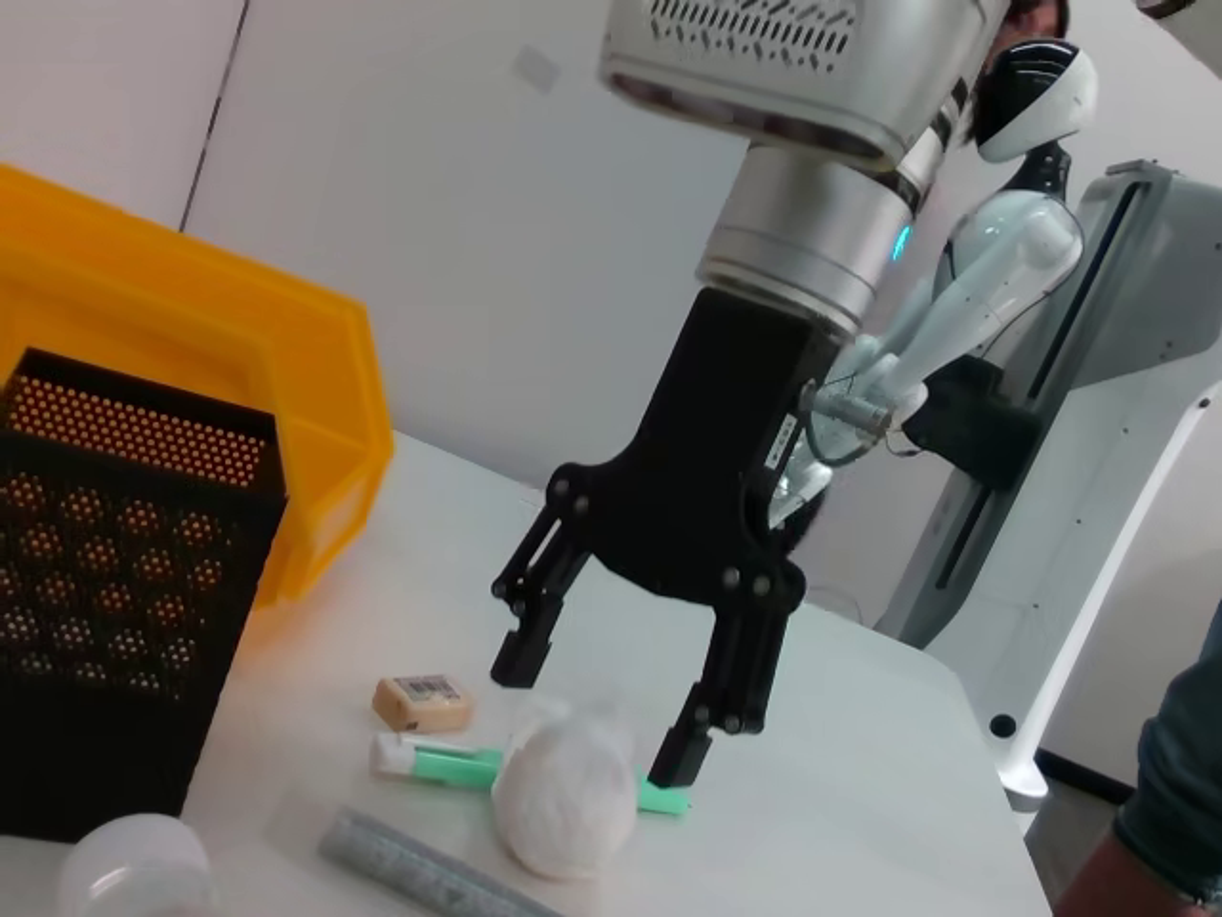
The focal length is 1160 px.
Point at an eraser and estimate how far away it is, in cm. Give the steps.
Pixel: (417, 702)
Edges: (373, 703), (472, 703)
Apparent size = 472 - 373 = 99 px
Real size ≈ 3.7 cm
Depth = focal length * real size / apparent size = 1160 * 3.7 / 99 = 43.4 cm
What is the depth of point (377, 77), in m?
0.770
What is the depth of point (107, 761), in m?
0.306
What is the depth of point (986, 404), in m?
1.884
